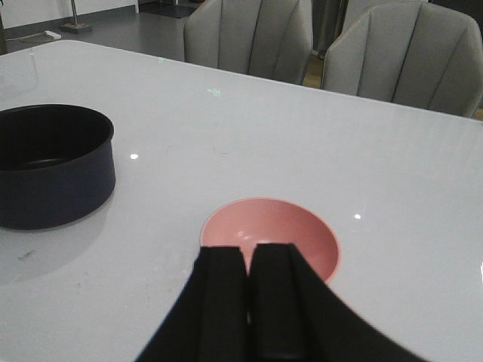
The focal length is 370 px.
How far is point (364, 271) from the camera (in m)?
0.406
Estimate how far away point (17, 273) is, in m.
0.371
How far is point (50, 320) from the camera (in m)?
0.330
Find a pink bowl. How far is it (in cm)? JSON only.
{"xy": [245, 222], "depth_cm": 40.8}
